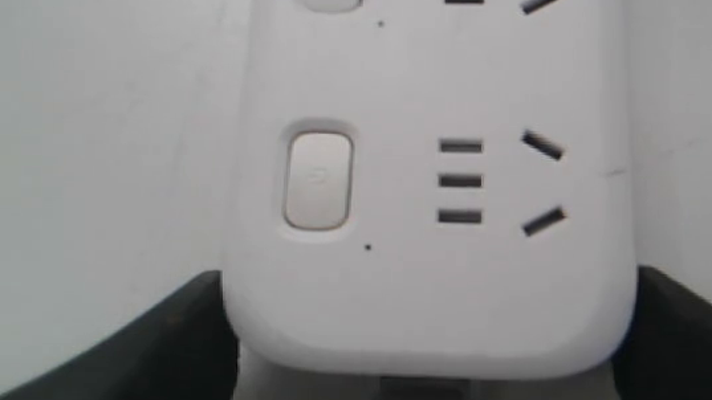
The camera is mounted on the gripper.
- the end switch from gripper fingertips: 4.0 centimetres
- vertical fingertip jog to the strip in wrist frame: up by 4.8 centimetres
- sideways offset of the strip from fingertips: left by 0.1 centimetres
